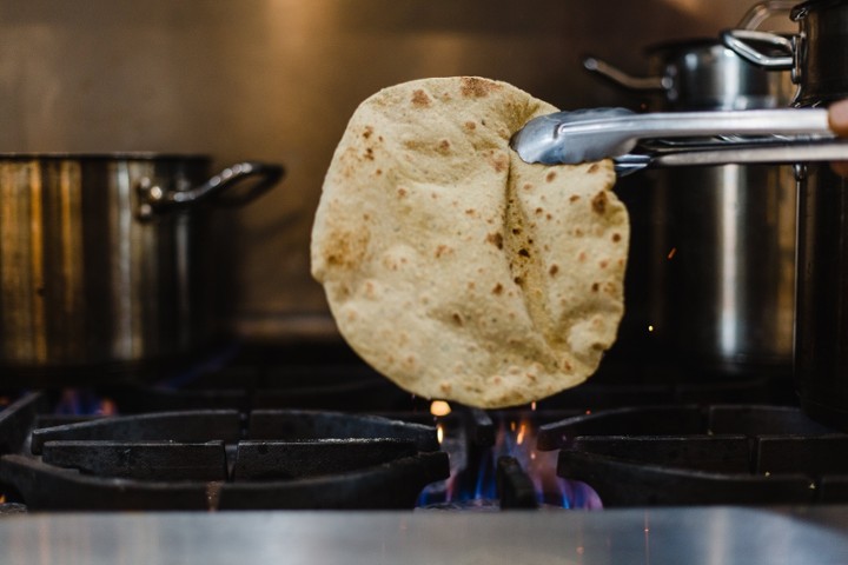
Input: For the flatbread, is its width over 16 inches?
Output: nope
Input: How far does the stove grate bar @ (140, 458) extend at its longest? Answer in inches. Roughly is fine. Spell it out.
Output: four inches
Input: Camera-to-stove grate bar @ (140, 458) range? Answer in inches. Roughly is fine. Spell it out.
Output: thirty-six inches
